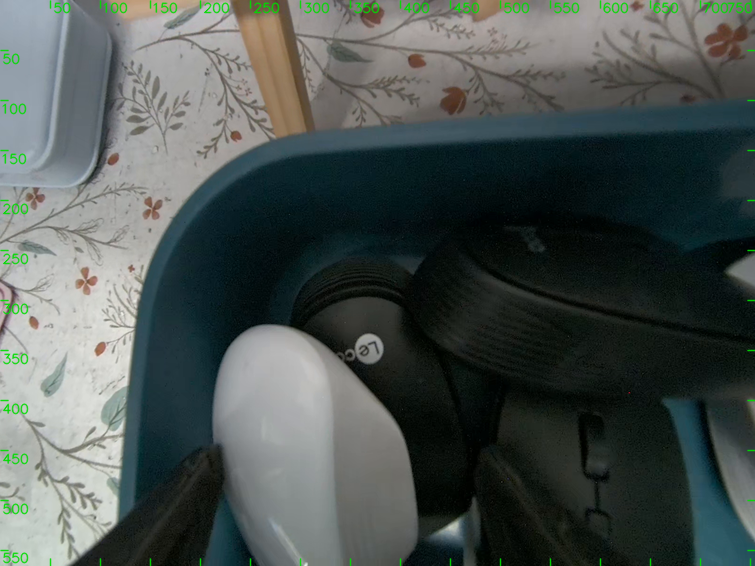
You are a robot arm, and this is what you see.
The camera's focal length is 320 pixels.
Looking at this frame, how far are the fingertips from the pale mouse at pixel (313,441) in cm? 2.1 centimetres
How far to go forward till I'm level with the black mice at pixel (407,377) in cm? 1.8 centimetres
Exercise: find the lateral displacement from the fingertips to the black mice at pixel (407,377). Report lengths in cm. Right: 2.0 centimetres
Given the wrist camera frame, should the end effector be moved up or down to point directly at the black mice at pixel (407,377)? Up
